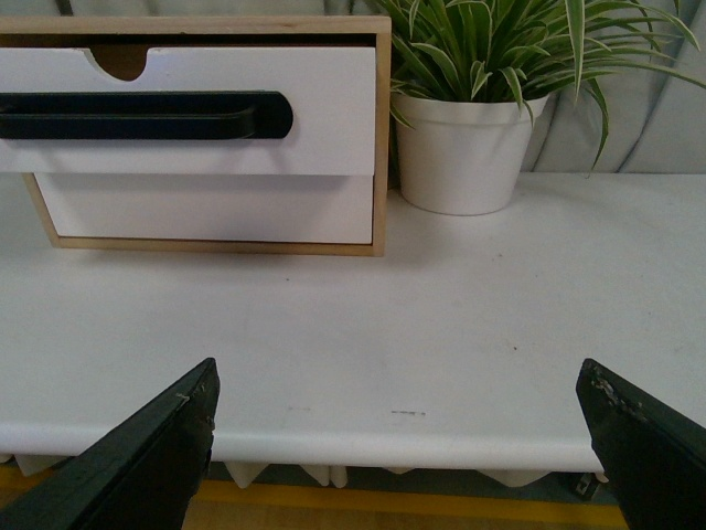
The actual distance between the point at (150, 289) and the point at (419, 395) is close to 26 centimeters.
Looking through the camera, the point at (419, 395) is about 29 centimeters away.
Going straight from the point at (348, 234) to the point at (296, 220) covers 5 centimeters.
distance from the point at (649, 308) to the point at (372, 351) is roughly 24 centimeters
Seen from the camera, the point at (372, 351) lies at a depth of 32 centimeters.
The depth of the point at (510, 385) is 29 centimeters.
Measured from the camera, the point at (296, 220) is 42 centimeters away.
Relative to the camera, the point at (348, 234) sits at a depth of 43 centimeters.
